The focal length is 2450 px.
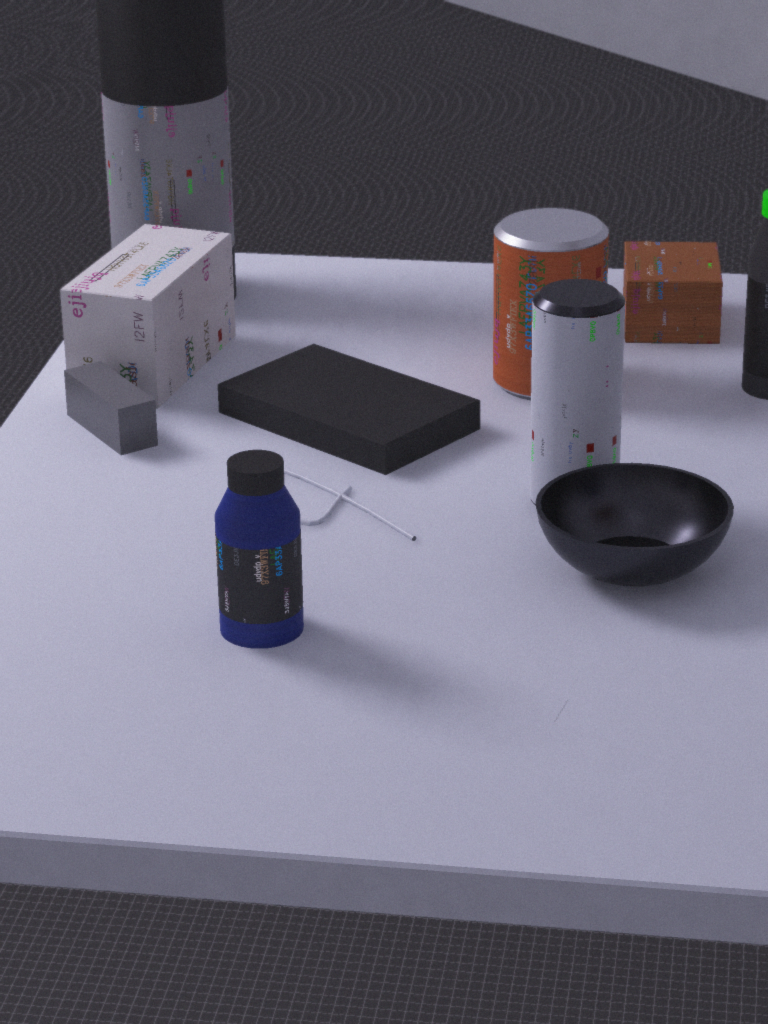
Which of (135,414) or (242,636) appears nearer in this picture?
(242,636)

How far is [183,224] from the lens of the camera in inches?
67.36

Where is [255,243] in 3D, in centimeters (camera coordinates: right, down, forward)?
(-23.3, -48.8, 445.2)

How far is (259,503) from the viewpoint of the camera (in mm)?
1280

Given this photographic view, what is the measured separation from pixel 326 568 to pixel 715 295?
16.42 inches

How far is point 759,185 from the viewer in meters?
4.705

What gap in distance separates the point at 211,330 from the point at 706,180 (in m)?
3.201

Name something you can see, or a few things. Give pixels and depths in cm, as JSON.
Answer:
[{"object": "bowl", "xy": [634, 521], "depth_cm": 141.9}, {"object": "box", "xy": [672, 292], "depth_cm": 166.8}]

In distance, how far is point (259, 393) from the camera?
1565 millimetres

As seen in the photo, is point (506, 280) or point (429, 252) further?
point (429, 252)

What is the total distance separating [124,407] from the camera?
1522mm

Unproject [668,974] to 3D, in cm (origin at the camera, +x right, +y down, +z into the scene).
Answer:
(28.9, 47.0, 249.3)

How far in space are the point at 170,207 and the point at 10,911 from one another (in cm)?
113.3

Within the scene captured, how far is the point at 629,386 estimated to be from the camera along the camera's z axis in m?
1.620

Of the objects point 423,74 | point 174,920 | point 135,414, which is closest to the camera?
point 135,414

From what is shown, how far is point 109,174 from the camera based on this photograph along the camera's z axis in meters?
1.721

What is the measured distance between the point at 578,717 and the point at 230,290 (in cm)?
55.2

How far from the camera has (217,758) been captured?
1212mm
